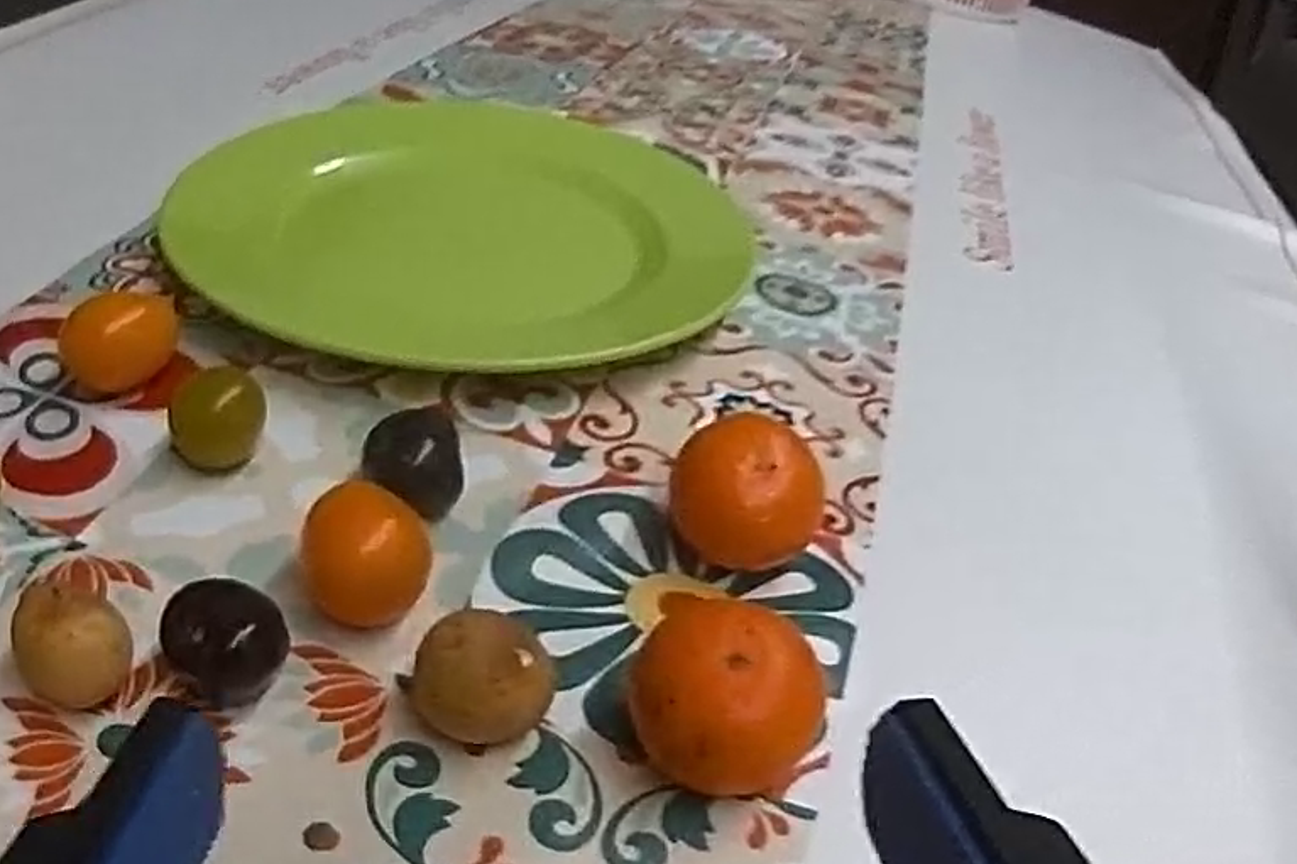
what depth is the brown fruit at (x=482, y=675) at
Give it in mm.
201mm
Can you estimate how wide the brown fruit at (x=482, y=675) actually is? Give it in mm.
29mm
